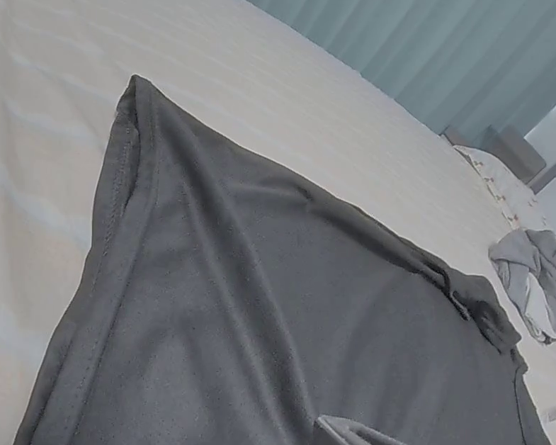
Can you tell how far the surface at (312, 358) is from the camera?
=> 0.230 meters
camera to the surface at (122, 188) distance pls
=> 0.210 meters
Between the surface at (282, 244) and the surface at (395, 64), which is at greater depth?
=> The surface at (395, 64)
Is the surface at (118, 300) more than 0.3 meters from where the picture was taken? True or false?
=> False
